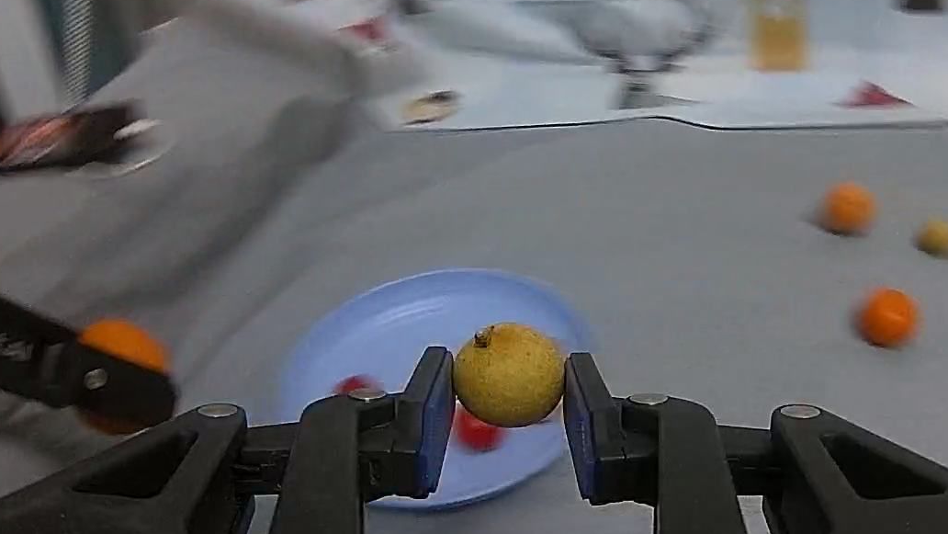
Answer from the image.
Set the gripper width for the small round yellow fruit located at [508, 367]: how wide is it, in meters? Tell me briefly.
Close to 0.021 m.
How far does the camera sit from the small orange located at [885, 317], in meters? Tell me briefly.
Around 0.377 m.
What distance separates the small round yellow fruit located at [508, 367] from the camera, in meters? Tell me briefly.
0.125 m or so.
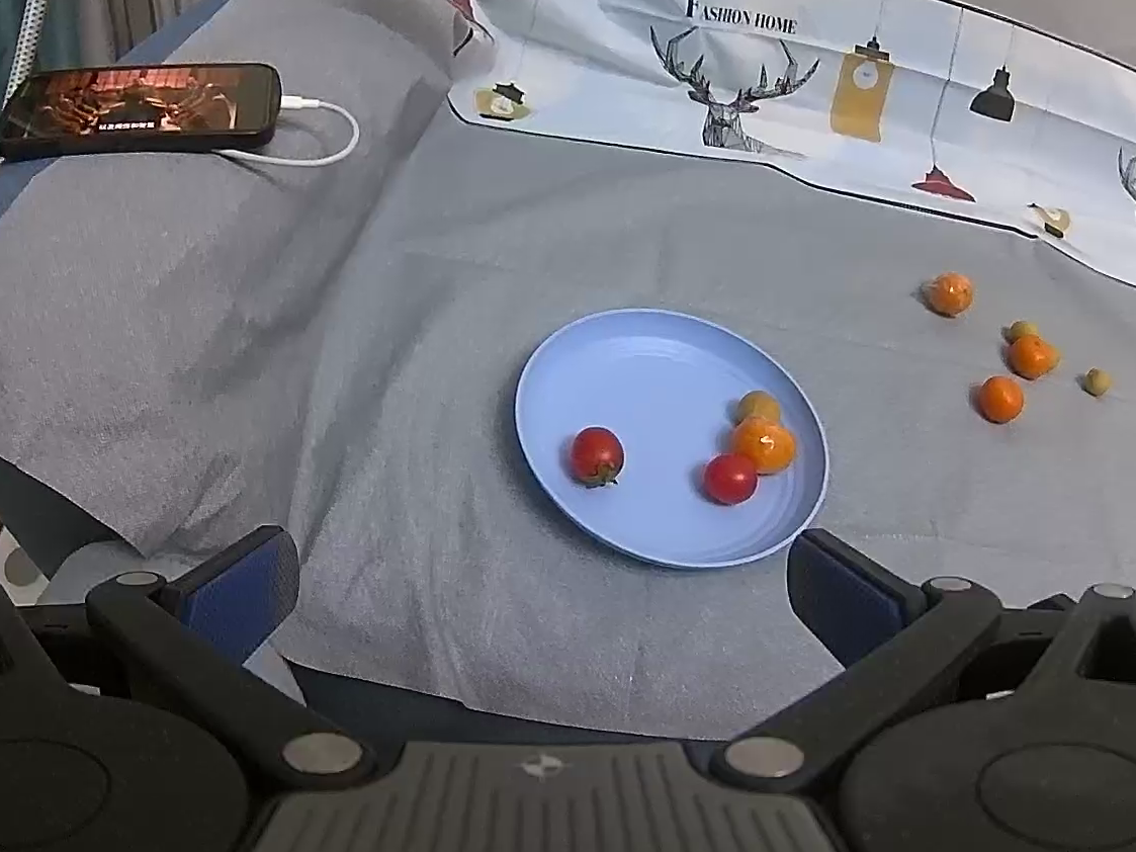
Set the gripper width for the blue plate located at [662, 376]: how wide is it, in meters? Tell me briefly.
Close to 0.194 m.
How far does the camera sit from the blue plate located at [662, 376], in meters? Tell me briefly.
Around 0.484 m.
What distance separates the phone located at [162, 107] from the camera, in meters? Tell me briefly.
0.345 m or so.
